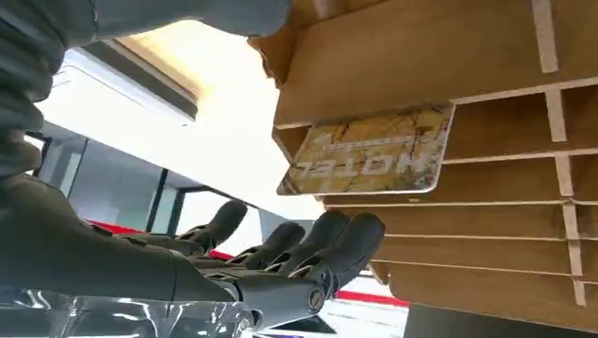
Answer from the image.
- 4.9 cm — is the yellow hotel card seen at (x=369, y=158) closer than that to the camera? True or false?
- false
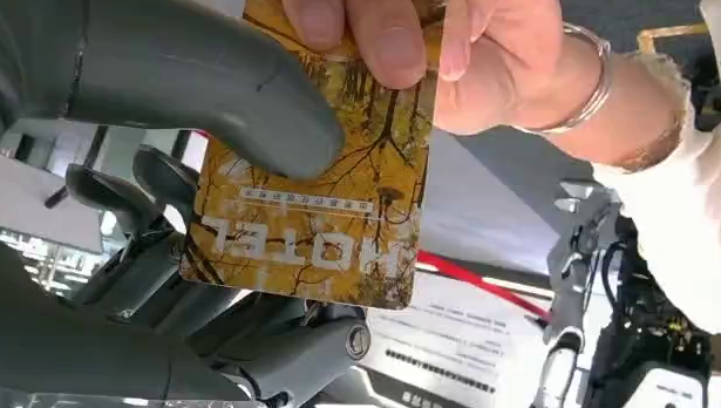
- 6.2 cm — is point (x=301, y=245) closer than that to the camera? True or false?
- false
